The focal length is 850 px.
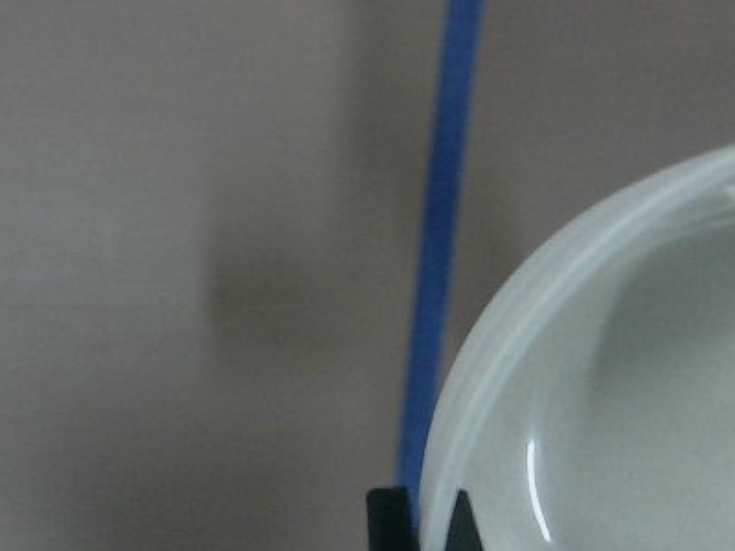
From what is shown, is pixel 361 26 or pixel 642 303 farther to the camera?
pixel 361 26

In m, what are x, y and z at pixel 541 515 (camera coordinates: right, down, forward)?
(0.043, 0.059, 0.214)

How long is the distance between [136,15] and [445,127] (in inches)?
3.50

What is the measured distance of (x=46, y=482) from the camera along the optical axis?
0.232m

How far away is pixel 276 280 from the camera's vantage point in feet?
0.778

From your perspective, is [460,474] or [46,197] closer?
[460,474]

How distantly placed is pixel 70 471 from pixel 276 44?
12.8 cm

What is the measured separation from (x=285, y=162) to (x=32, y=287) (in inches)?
2.94

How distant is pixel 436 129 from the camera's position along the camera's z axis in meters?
0.240

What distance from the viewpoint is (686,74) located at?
0.254 m

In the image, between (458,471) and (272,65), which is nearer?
(458,471)

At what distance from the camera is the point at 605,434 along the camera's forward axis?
212 mm

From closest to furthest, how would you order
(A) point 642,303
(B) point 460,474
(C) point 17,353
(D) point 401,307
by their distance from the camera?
(B) point 460,474, (A) point 642,303, (C) point 17,353, (D) point 401,307

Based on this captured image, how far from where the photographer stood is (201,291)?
0.764ft

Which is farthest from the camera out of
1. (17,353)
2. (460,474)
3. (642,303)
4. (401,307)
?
(401,307)

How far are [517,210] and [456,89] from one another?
40 millimetres

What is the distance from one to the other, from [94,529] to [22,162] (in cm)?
10.2

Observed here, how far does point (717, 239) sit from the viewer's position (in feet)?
0.655

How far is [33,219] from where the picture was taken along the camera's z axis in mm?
220

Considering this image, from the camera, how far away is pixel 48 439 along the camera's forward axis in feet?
0.755

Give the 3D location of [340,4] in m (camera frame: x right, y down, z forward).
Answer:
(-0.007, -0.074, 0.228)

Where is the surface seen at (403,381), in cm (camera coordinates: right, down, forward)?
(1.0, 3.1, 25.0)

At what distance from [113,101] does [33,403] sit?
0.083 meters
